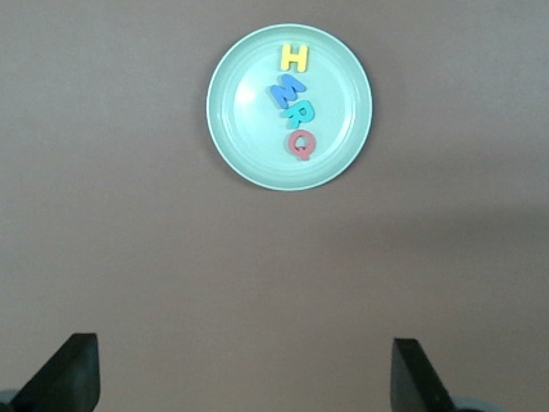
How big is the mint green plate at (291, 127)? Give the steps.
Physical span ~ 19.9 cm
Opposite edges: (289, 25), (289, 190)
Span in pixels = 190 - 25 = 165 px
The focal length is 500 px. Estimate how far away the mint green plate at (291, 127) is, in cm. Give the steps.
Depth = focal length * physical span / span in pixels = 500 * 19.9 / 165 = 60.3 cm
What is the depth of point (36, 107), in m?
0.624
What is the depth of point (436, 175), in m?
0.634
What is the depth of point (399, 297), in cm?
65.4
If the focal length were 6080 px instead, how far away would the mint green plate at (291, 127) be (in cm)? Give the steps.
Depth = focal length * physical span / span in pixels = 6080 * 19.9 / 165 = 733.3 cm
